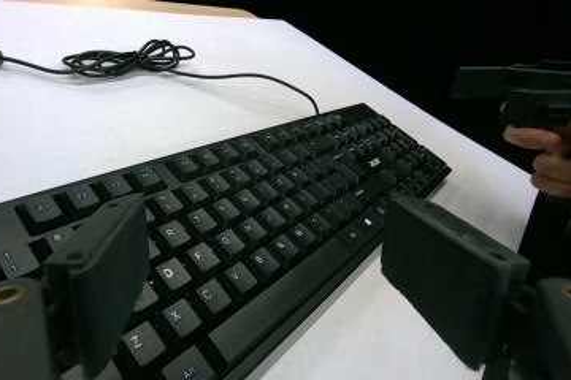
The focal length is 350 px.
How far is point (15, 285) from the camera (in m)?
0.066
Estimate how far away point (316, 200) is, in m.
0.239
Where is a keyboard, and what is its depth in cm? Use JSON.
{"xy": [267, 203], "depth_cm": 22.2}
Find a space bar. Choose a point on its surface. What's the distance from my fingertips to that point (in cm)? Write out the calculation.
Where the fingertips would meet: pixel (267, 213), depth: about 11.4 cm
Space bar: pixel (246, 328), depth: about 15.7 cm
Ahead = object depth - fingertip depth = 15.7 - 11.4 = 4.3 cm
Right of the fingertips: about -0.6 cm
Down from the fingertips: about 5.6 cm
Straight-line distance = sqrt(ahead^2 + right^2 + down^2) = sqrt(4.3^2 + (-0.6)^2 + 5.6^2) = 7.1 cm
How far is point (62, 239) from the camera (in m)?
0.153
